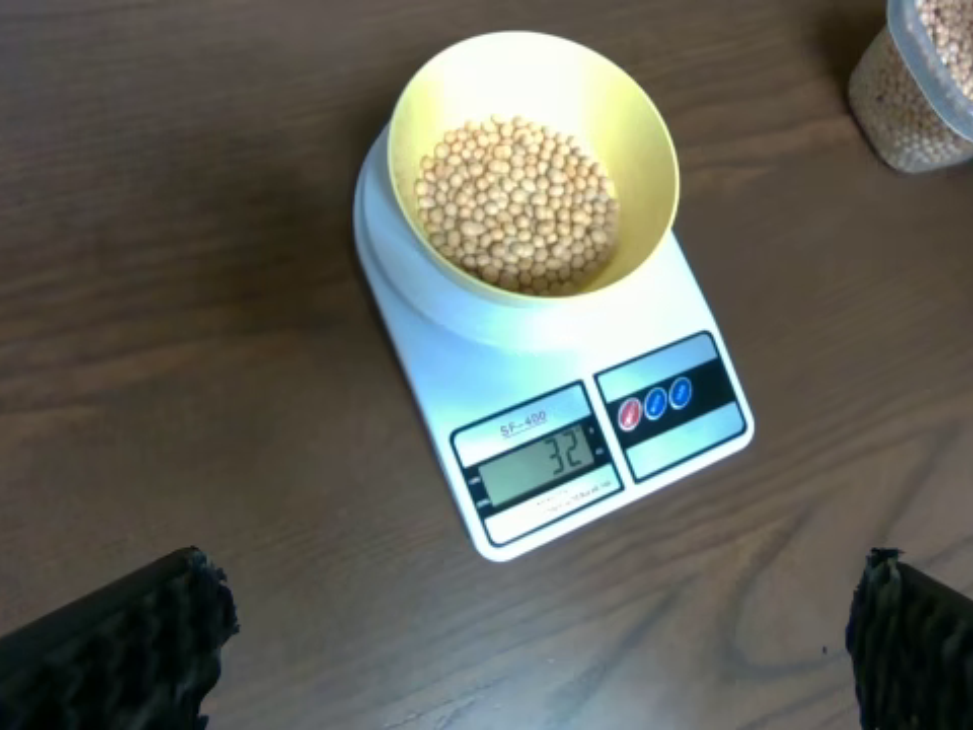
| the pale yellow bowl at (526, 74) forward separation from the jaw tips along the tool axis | 24.1cm. |
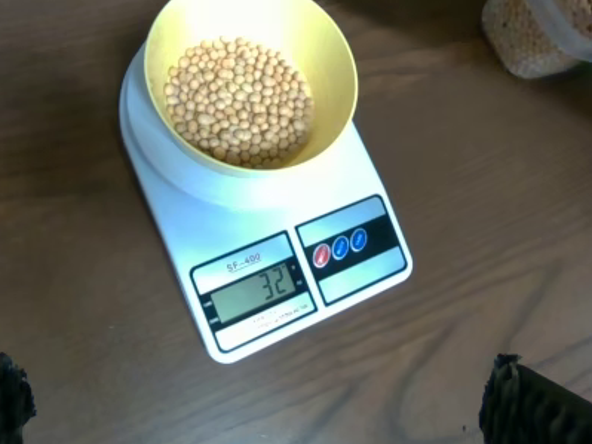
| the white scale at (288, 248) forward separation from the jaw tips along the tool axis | 19.7cm. |
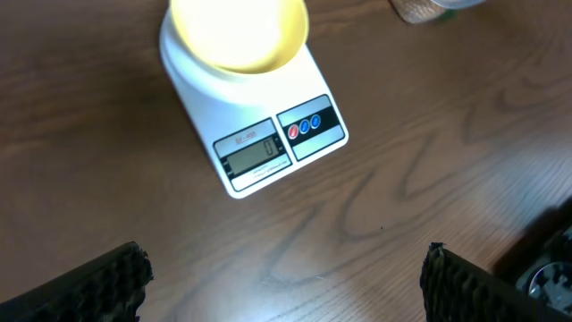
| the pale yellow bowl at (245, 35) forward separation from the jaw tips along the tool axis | 24.3cm. |
